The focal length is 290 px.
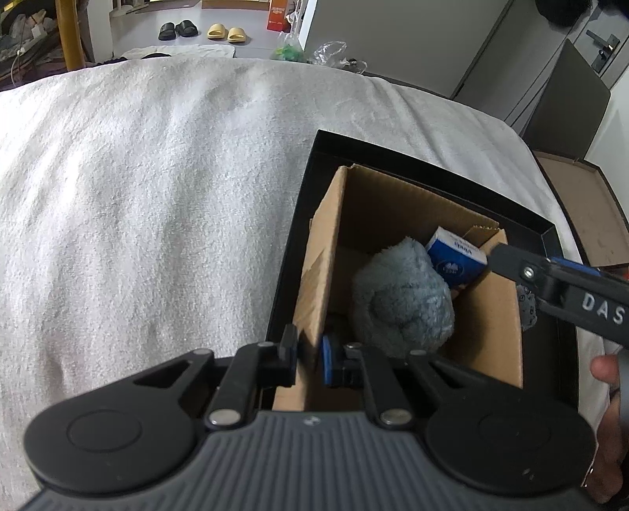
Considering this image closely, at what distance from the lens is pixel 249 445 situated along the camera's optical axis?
5.0 centimetres

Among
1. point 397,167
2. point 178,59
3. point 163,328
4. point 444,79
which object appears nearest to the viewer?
point 163,328

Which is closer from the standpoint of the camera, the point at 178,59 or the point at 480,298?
the point at 480,298

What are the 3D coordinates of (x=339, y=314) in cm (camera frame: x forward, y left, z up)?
(23.8, -2.3, -4.3)

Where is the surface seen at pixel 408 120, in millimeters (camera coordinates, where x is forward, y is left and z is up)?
(441, -168, 243)

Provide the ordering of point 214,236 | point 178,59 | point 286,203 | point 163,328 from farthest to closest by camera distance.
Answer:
point 178,59 → point 286,203 → point 214,236 → point 163,328

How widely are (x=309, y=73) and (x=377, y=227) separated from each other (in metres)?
0.377

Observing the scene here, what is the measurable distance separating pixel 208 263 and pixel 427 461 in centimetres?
23.8

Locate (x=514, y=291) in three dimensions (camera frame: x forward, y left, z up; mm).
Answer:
(186, -158, -23)

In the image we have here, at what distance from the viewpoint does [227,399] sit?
0.067 m

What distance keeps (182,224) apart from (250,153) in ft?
0.403

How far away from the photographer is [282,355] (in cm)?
10.6

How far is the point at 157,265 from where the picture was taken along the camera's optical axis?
9.35 inches

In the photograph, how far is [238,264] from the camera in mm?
254

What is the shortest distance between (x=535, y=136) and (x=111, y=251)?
3.059 ft

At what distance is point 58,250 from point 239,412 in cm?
29.7

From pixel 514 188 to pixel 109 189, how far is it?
0.620 m

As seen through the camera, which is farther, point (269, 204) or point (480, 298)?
point (269, 204)

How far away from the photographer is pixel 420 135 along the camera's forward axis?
425 millimetres

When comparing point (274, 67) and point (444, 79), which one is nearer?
point (274, 67)

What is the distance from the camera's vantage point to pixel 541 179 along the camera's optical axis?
0.471 metres

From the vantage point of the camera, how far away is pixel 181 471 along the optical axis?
0.040 meters

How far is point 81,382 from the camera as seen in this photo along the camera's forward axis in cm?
17.5
